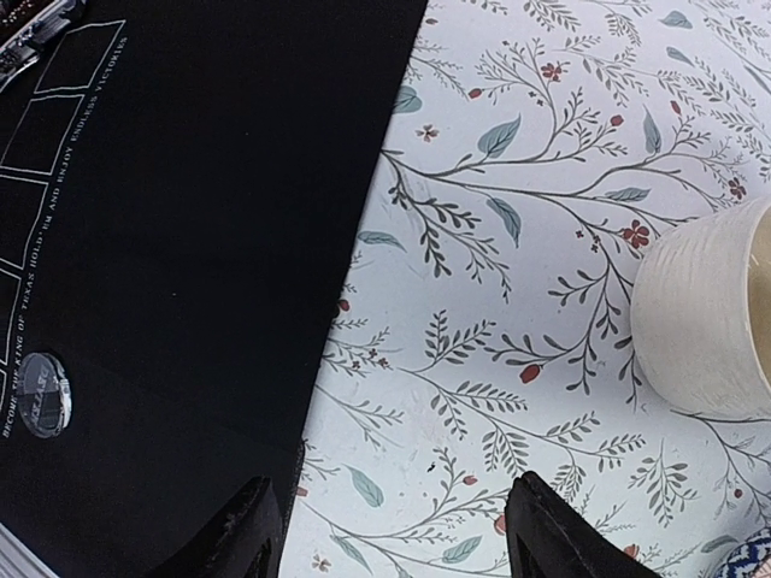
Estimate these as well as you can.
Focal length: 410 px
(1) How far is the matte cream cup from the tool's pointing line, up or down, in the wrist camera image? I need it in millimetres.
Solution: 35 millimeters up
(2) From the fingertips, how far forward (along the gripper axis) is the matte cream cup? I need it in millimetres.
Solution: around 51 millimeters
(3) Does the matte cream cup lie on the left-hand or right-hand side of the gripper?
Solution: right
